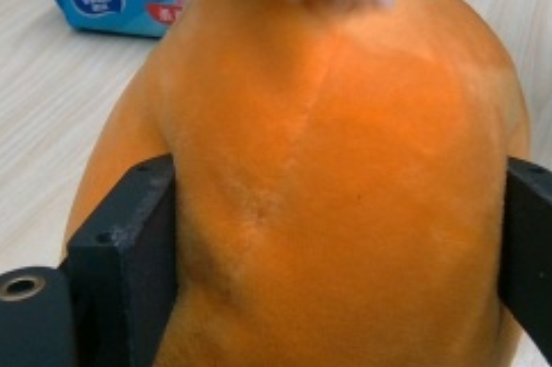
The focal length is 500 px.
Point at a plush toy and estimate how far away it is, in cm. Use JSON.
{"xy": [331, 112], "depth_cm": 7.4}
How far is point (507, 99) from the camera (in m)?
0.089
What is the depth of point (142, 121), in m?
0.096
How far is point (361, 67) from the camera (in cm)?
7.5
